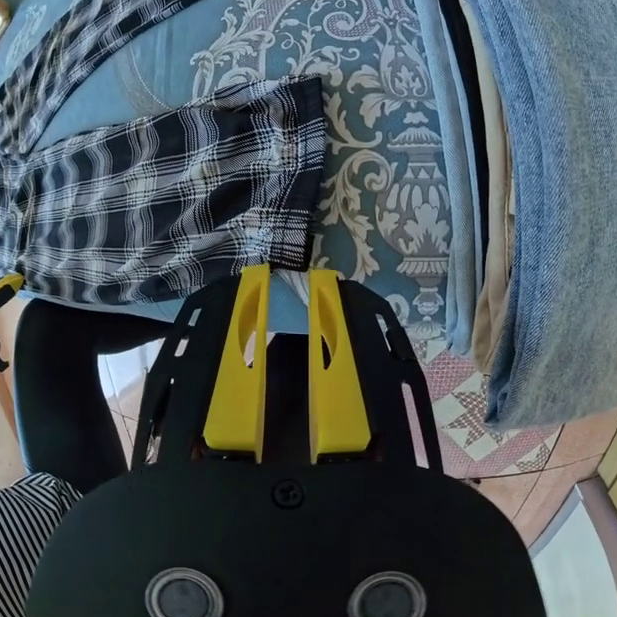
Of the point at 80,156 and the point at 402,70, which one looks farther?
the point at 80,156

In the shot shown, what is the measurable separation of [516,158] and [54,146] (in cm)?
44.4

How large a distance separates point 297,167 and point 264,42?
0.391 ft

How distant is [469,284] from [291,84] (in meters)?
0.17

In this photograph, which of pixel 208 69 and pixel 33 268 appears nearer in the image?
pixel 208 69

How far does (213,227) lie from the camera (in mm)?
190

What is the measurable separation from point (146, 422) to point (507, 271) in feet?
0.48

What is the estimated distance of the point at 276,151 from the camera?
0.546 ft

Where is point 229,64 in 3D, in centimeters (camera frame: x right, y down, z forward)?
(-6.1, -19.5, 16.6)

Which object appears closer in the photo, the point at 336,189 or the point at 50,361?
the point at 336,189

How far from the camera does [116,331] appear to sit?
0.45m

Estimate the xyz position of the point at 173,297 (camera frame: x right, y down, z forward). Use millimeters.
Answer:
(-112, -8, 217)

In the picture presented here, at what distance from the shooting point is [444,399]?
29.96 inches

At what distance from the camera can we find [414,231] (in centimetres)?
16.8

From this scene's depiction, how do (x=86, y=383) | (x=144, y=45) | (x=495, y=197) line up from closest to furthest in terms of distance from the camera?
(x=495, y=197), (x=144, y=45), (x=86, y=383)

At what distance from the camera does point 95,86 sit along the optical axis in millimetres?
198

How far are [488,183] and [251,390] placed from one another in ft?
0.46

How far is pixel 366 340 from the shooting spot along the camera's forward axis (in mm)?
88

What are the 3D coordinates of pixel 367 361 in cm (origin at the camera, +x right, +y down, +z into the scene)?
(1.7, 1.6, 8.2)

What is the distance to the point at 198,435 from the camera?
0.202 feet

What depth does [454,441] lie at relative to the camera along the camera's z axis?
78.8cm

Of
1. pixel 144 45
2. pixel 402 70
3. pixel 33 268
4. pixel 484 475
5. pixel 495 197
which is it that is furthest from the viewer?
pixel 484 475
